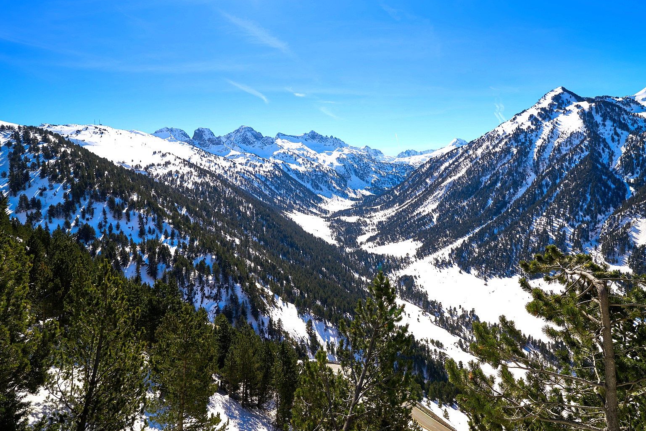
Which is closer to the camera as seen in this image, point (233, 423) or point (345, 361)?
point (345, 361)

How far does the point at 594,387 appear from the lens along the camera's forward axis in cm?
635

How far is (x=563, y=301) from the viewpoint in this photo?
6124mm

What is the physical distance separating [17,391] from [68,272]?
3646 cm

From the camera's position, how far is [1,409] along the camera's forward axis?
458 inches

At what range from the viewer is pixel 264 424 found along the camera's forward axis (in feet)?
143

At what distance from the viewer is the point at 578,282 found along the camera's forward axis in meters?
6.01

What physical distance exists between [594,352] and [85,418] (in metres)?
18.8

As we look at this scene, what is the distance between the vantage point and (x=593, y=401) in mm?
8773

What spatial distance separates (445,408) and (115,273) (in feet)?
238

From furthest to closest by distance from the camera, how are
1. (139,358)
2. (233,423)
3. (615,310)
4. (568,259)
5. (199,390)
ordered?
(233,423)
(199,390)
(139,358)
(615,310)
(568,259)

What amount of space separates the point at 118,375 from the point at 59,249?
53.0 meters

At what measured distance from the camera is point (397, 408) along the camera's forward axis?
1216 centimetres

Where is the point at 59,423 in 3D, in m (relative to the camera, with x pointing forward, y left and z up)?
(14.82, 10.39, -8.32)

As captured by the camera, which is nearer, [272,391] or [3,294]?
[3,294]

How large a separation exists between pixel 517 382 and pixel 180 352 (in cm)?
2281

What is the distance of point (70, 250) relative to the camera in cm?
6005

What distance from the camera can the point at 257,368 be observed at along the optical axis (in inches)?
1807

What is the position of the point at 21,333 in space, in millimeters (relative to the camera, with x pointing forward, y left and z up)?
(13652, 10959, -4293)

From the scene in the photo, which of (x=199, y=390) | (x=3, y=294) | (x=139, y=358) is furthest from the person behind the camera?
(x=199, y=390)

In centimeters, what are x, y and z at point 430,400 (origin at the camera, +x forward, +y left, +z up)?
(7896, -2765, -4569)

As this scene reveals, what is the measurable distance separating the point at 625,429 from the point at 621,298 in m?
2.80

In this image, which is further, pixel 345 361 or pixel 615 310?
pixel 345 361
